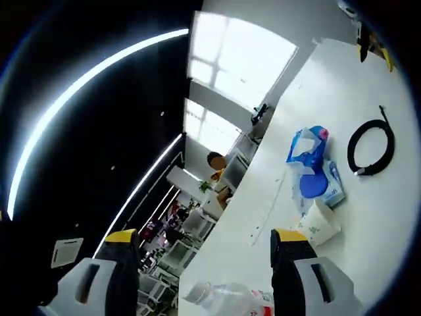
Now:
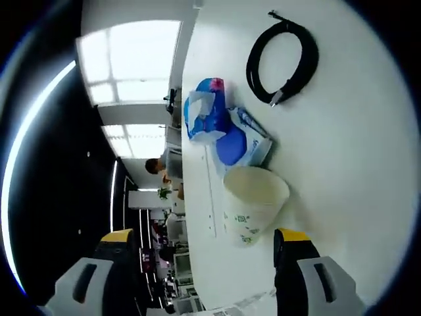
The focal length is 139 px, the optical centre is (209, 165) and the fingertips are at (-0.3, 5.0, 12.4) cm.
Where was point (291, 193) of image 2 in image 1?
[340, 232]
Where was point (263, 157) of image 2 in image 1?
[334, 203]
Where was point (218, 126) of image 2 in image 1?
[313, 166]
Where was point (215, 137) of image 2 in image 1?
[304, 171]
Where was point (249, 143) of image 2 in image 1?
[329, 189]
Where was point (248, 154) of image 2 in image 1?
[325, 196]
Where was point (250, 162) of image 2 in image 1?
[326, 201]
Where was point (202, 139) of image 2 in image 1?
[294, 168]
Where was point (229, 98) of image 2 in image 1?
[327, 149]
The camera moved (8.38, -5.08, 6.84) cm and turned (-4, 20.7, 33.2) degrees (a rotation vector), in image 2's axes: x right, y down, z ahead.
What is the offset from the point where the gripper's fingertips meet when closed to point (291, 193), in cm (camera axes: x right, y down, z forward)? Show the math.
Match in image 1: (340, 232)
Lens distortion: too large to triangulate
Estimated depth: about 13.3 cm
Right of the camera: about 9.0 cm
Down from the camera: about 3.2 cm
Offset = (right, down, depth) - fingertips = (9.0, 3.2, 13.3) - (-0.3, 5.0, 12.4) = (9.3, -1.8, 0.9) cm
Between the fingers? no
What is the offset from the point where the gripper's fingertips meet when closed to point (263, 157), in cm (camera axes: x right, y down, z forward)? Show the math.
Match in image 1: (334, 203)
Lens distortion: too large to triangulate
Estimated depth: about 16.8 cm
Right of the camera: about 6.8 cm
Down from the camera: about -1.0 cm
Offset = (right, down, depth) - fingertips = (6.8, -1.0, 16.8) - (-0.3, 5.0, 12.4) = (7.1, -6.0, 4.4) cm
Between the fingers? no
